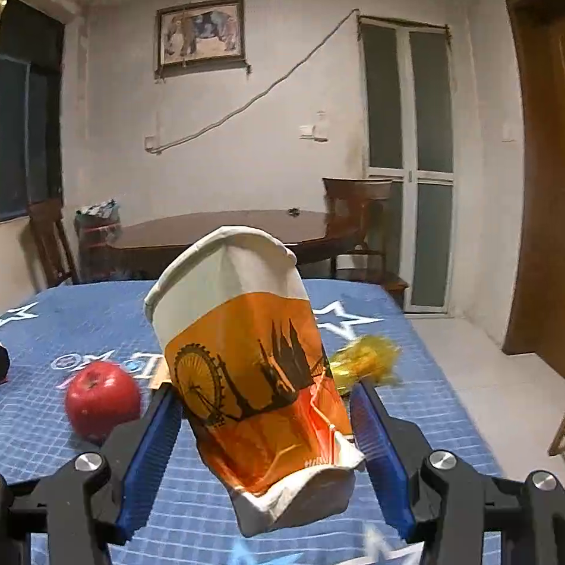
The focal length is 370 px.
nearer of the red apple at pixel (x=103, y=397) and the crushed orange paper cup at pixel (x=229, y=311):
crushed orange paper cup
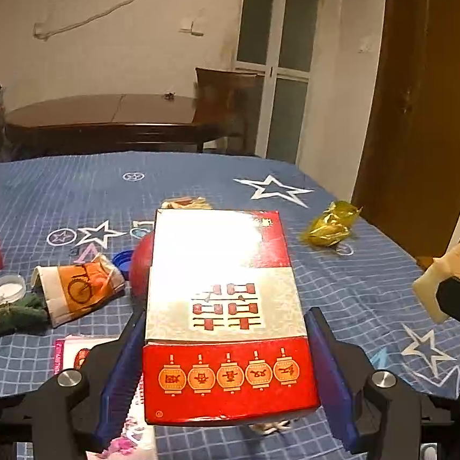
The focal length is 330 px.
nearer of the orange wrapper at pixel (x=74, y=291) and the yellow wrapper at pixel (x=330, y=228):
orange wrapper
